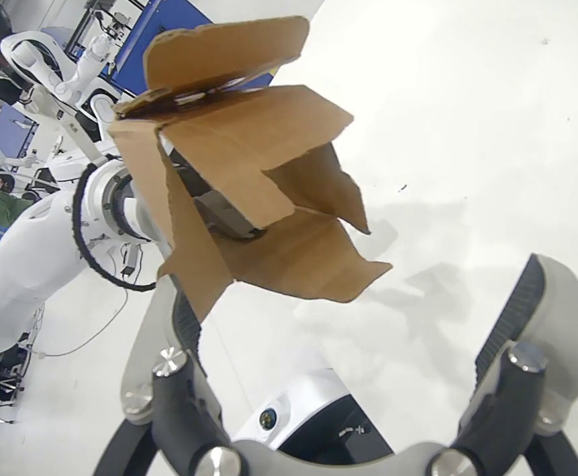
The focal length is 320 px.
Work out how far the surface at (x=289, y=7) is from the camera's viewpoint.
The surface at (x=289, y=7) appears at a camera distance of 2.71m.

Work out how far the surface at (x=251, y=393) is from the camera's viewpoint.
The surface at (x=251, y=393) appears at a camera distance of 1.39m.

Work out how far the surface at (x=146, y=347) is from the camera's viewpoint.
The surface at (x=146, y=347) appears at a camera distance of 0.10m.

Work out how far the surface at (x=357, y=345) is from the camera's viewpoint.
The surface at (x=357, y=345) appears at a camera distance of 0.33m.

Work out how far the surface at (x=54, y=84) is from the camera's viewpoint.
The surface at (x=54, y=84) appears at a camera distance of 2.04m.

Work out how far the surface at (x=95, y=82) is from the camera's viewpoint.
The surface at (x=95, y=82) appears at a camera distance of 2.08m.

